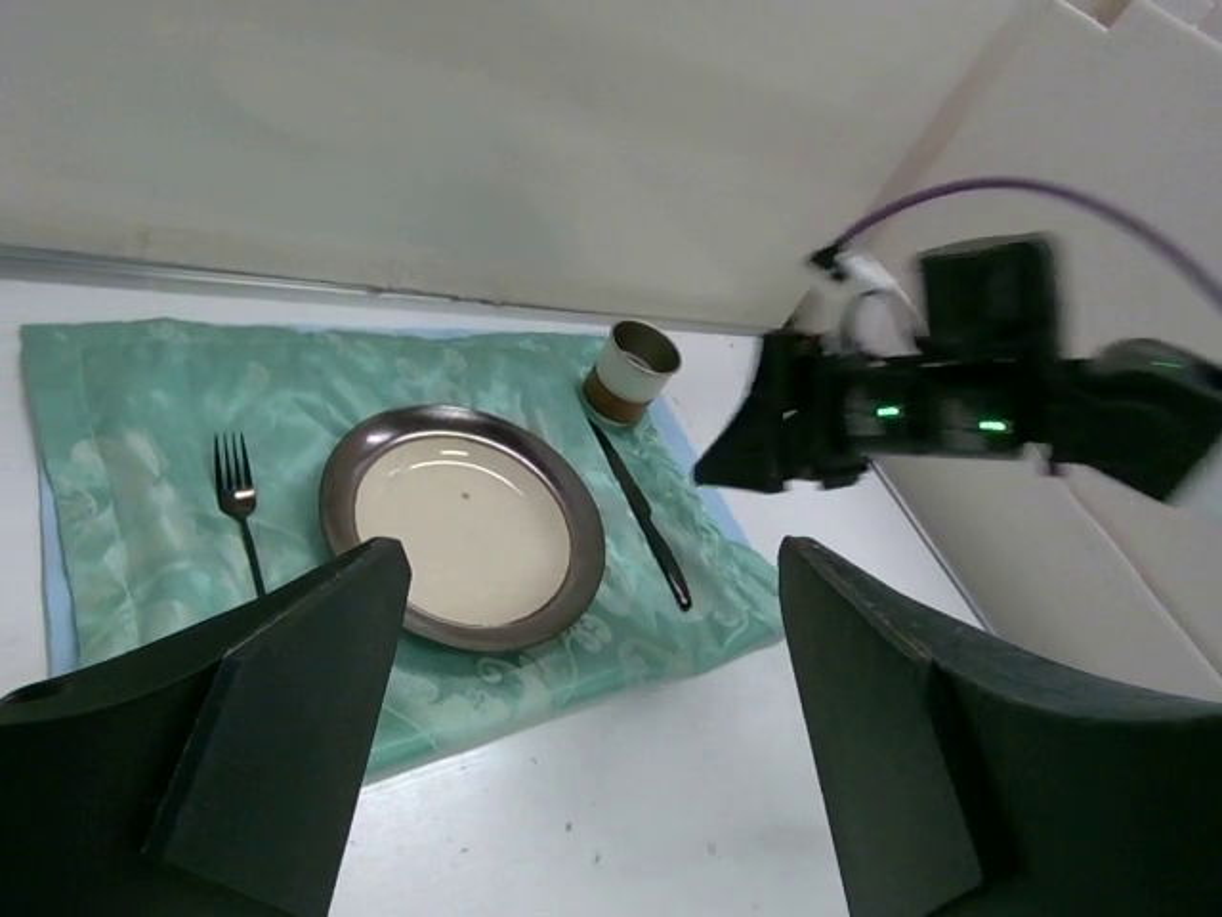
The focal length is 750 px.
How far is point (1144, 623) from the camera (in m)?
0.755
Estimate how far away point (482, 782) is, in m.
0.473
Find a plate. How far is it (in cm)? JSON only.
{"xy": [493, 516], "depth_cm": 59.4}
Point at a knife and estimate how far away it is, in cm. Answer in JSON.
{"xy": [638, 505], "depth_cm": 67.0}
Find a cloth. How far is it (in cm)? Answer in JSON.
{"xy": [128, 400], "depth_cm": 50.5}
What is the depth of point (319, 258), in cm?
68.4
